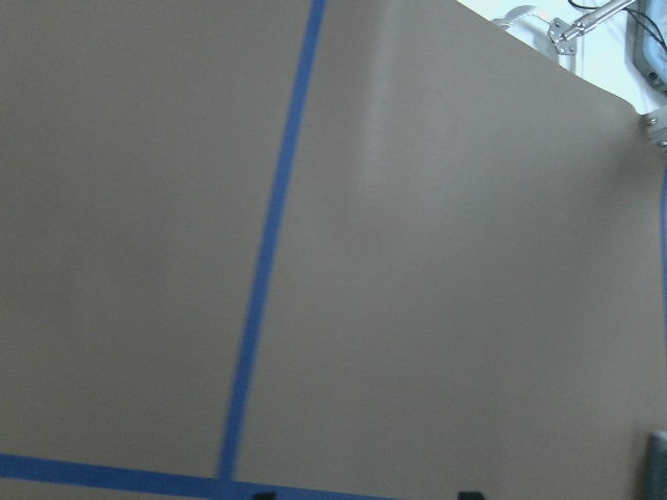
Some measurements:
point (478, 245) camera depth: 0.370 meters
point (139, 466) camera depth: 0.246 meters
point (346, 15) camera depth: 0.357 meters
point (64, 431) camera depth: 0.235 meters
